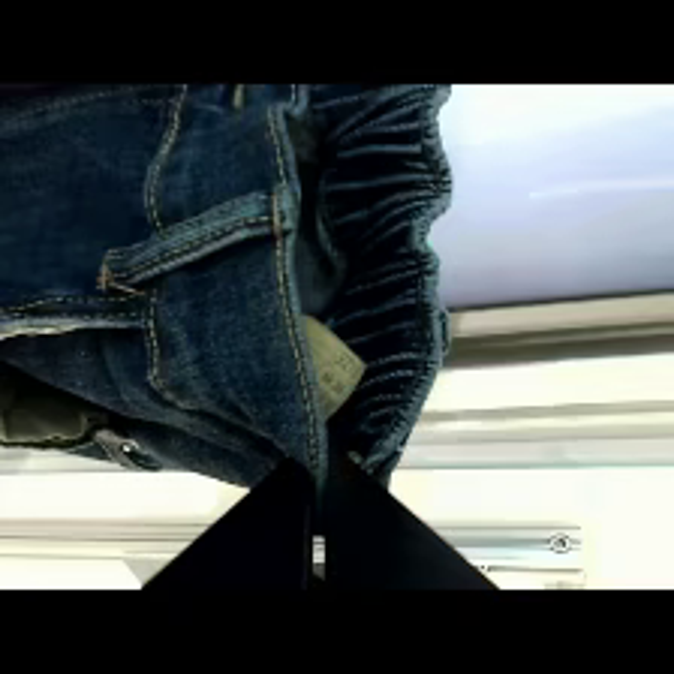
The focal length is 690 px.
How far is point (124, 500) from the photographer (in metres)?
0.412

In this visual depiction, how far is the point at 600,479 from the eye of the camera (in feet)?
1.105

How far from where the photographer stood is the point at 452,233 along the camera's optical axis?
0.844 feet

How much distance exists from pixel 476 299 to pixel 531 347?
34 millimetres

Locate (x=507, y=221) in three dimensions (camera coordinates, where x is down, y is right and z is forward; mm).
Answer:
(-56, 78, 252)

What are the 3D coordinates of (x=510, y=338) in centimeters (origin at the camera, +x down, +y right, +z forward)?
(-1.5, 9.0, 28.7)

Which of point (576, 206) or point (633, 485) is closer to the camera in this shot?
point (576, 206)

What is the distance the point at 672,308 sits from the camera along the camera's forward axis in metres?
0.264

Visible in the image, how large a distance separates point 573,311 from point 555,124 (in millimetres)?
78

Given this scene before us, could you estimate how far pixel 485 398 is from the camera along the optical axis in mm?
313

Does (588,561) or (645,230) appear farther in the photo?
(588,561)

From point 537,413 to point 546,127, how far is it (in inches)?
5.32

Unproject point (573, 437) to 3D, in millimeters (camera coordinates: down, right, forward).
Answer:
(29, 130, 320)

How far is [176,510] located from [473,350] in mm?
208

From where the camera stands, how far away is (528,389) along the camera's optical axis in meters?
0.305

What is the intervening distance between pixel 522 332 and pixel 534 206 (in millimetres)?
58

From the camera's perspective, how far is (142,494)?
0.406m

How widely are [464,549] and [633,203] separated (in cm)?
22.4

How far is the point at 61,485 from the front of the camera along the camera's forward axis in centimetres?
41.3

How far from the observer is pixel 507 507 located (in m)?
0.363

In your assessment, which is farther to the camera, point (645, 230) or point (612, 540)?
point (612, 540)
